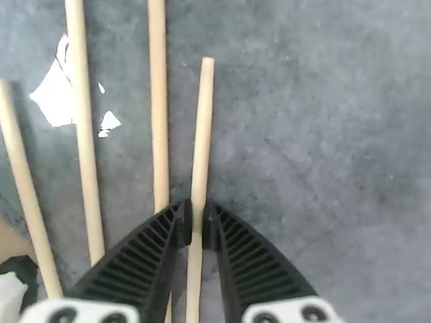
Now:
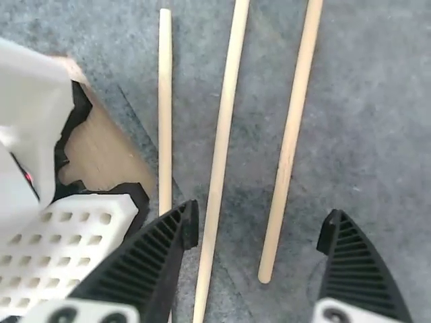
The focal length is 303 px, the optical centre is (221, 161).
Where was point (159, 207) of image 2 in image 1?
[49, 280]
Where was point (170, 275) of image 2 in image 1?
on the gripper
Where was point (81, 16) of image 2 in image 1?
out of view
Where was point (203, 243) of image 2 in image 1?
hidden
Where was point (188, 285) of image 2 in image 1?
out of view
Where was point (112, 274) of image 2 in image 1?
on the gripper
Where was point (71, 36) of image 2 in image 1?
out of view
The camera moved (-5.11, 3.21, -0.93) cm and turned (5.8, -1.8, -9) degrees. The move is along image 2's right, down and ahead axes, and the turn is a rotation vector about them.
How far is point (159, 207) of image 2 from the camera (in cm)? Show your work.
In image 1: (49, 280)
Lens distortion: small
Corrected for the turn = (49, 280) rotated by (-5.8, 1.8, 9) degrees = (35, 285)
Shift in x = 35 - 159 = -124 px
Pixels from centre = 35 - 221 = -186 px
Depth = (focal length * move right - pixels from centre * move ahead) / shift = (303 * (-5.11) - (-186) * (-0.93)) / (-124) = (-1548.33 - 172.98) / (-124) = -1721.31 / (-124) = 13.9 cm
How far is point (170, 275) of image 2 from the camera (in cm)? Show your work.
In image 1: it moves with the camera, so can't triangulate
Estimated depth ≈ 9.7 cm
